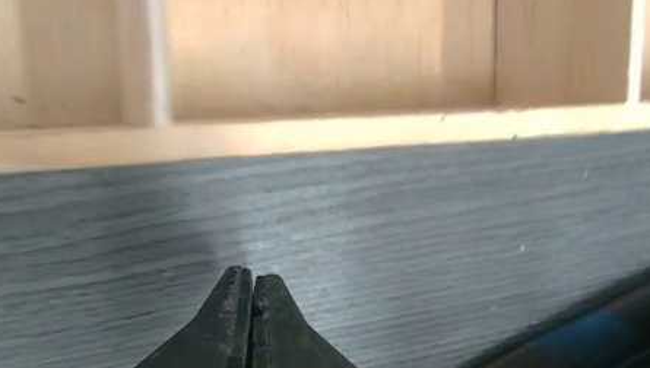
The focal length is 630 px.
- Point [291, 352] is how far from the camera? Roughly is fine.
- 92 millimeters
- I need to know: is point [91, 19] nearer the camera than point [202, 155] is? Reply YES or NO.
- NO
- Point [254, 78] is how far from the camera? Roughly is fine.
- 161 millimeters
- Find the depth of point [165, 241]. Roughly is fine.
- 158 millimeters
